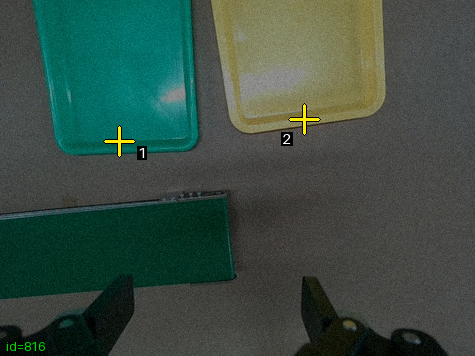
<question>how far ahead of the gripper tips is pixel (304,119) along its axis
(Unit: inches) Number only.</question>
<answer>13.7</answer>
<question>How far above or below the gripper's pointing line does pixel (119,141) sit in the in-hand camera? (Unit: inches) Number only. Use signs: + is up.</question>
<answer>+3.4</answer>
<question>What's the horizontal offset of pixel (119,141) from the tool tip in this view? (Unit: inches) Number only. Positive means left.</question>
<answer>+8.1</answer>
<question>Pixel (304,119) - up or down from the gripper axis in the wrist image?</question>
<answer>up</answer>
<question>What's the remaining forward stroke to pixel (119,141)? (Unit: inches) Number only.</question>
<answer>14.8</answer>
